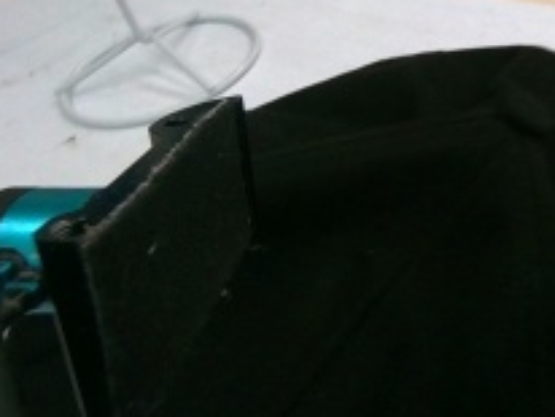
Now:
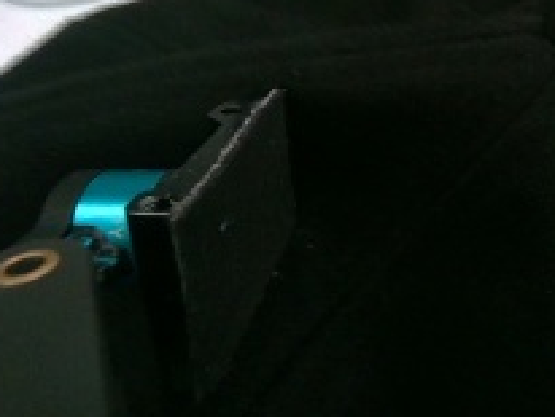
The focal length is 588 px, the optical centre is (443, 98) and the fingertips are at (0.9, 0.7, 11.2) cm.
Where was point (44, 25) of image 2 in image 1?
[120, 143]
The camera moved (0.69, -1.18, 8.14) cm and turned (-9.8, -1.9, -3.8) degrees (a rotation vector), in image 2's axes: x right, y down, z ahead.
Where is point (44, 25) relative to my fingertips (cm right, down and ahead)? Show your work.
Match in image 1: (120, 143)
Lens distortion: small
Without the rotation = (120, 143) rotated by (9.8, 1.9, 3.8) degrees = (145, 22)
Shift in x = 145 - 44 = 101 px
Pixels from centre = 145 - 443 = -298 px
Depth = (focal length × move right - pixels from centre × move ahead) / shift = (588 × 0.69 - (-298) × 8.14) / 101 = (405.72 - (-2425.72)) / 101 = 2831.44 / 101 = 28.0 cm
Right of the camera ≈ -19.2 cm
Down from the camera ≈ -3.5 cm
From the fingertips = (right, down, depth) - fingertips = (-19.2, -3.5, 28.0) - (0.9, 0.7, 11.2) = (-20.1, -4.2, 16.8) cm
Between the fingers? no
